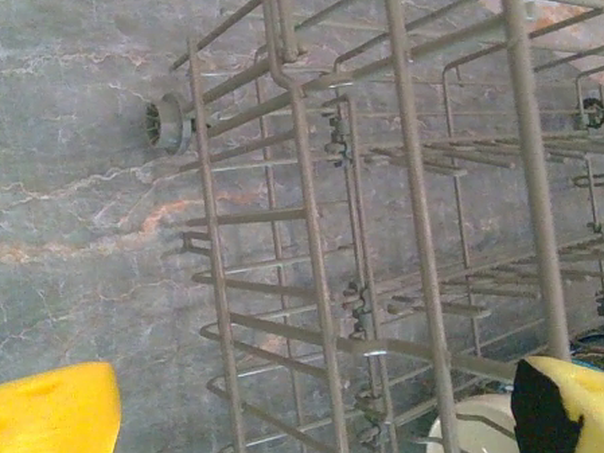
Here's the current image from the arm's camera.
Give the range difference of point (393, 102) relative to point (133, 256). [m] Leave out the unit.
0.120
Find the real distance, not the image one, between point (533, 203) and point (380, 26). [m] Leave out the unit.
0.333
what is distance of point (601, 301) to the camera
[m] Leave out the unit.
0.573
Which of point (448, 27) and point (280, 128) is at the front, depth-wise?
point (280, 128)
How far does point (380, 26) lie from the point of view of this shot (m)? Leave out the unit.
0.415
What's the as-the-crow-flies distance from point (448, 27) to point (133, 256) (m)? Leave out the unit.
0.348
what is distance of point (533, 203) to the camera
[m] Leave out the unit.
0.121
